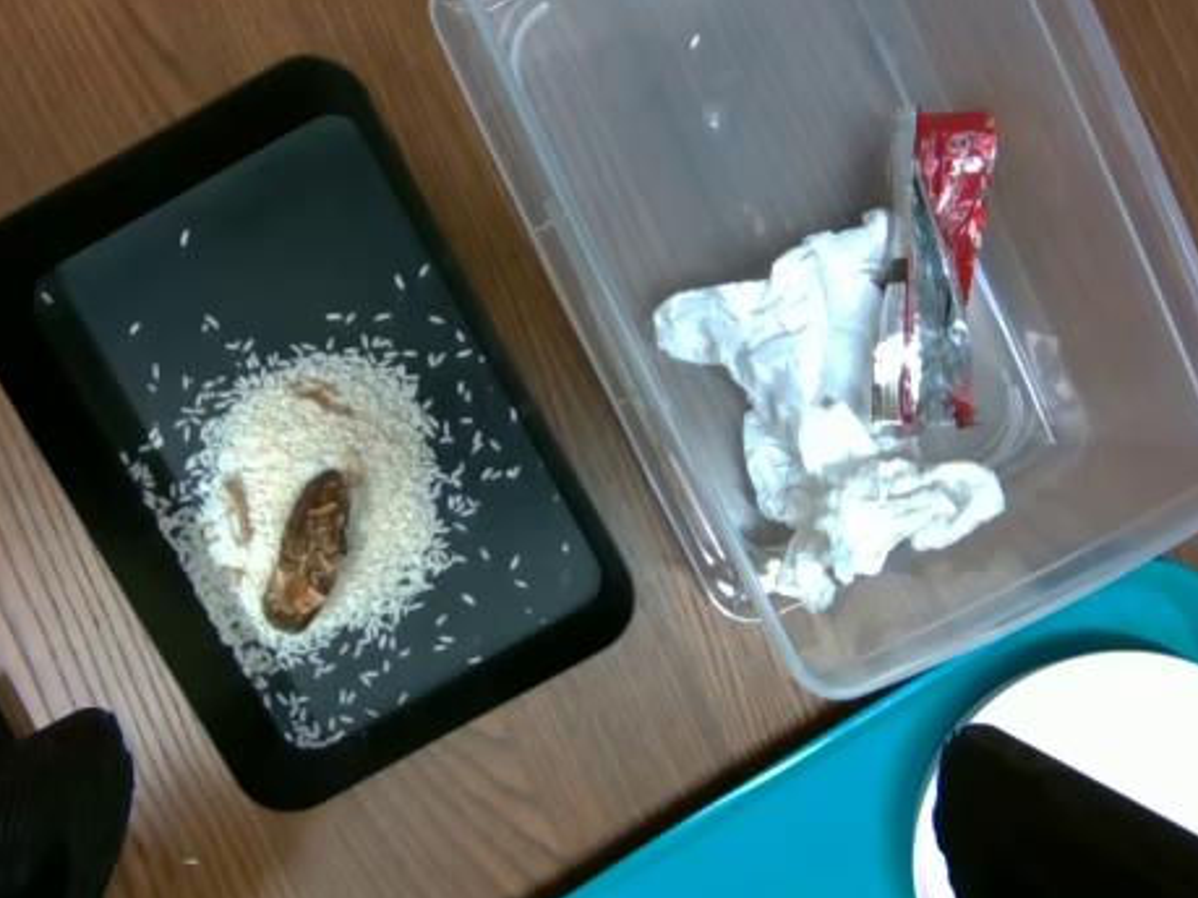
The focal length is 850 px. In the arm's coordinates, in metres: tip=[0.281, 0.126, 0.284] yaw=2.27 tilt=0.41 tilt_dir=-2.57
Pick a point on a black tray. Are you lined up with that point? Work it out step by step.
Black tray: at (270, 178)
Going straight down, the gripper lands at: (499, 502)
Error right in the picture ≈ -0.102 m
Error up in the picture ≈ 0.140 m
Picture right, in the arm's axes = (cos(yaw), sin(yaw)) = (cos(2.27), sin(2.27)) = (-0.644, 0.765)
Picture up, in the arm's axes = (-sin(yaw), cos(yaw)) = (-0.765, -0.644)
Move = error right × picture right + error up × picture up = -0.102 × (-0.644, 0.765) + 0.140 × (-0.765, -0.644) = (-0.041, -0.168) m
New position = tip + move = (0.281, 0.126) + (-0.041, -0.168) = (0.240, -0.042) m
Length of the move = √((-0.041)² + (-0.168)²) = 0.173 m
Lined up (within 0.02 m)? 0.173 ≥ 0.02, so no
